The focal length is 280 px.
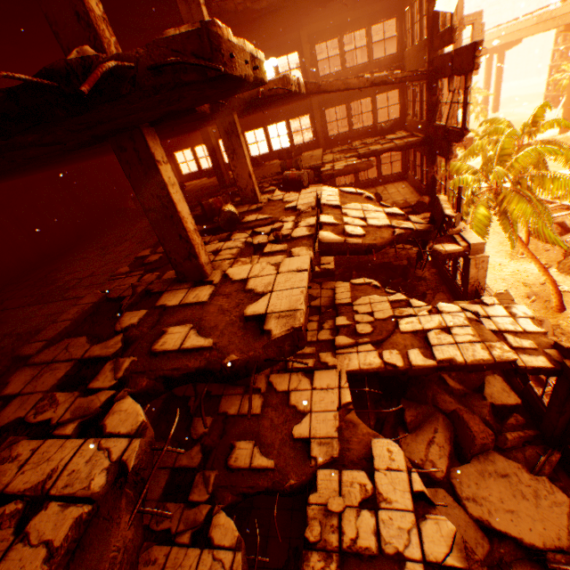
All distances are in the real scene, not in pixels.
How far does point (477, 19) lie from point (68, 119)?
34096 mm

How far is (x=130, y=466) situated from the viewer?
2596 mm

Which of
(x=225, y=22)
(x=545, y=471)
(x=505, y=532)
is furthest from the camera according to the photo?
(x=225, y=22)

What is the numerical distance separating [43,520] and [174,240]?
3.90 m

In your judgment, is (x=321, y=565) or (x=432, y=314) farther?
(x=432, y=314)

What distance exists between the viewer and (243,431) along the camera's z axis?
6098 millimetres

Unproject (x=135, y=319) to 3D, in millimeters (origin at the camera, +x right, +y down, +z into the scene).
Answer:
(-2507, 576, 4789)

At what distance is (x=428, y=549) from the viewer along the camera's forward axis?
3.89 meters

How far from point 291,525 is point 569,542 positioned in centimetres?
556

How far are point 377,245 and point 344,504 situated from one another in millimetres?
4660

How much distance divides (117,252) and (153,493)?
6671 millimetres

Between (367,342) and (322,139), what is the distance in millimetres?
14157

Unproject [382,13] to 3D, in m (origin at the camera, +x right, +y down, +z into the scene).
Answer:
(4.80, -13.36, 14.04)

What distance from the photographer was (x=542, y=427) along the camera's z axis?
23.0 feet

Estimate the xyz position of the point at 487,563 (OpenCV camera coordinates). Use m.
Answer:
(3.95, 5.43, 5.56)

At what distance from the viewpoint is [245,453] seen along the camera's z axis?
562cm

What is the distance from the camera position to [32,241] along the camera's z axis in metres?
9.83

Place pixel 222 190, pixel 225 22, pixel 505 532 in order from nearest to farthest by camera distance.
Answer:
pixel 505 532 → pixel 225 22 → pixel 222 190

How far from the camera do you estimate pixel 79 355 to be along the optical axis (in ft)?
14.0

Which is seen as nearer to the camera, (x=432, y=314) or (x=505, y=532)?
(x=505, y=532)

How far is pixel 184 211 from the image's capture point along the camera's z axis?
502 centimetres

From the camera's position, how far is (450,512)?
589cm

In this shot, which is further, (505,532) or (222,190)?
(222,190)
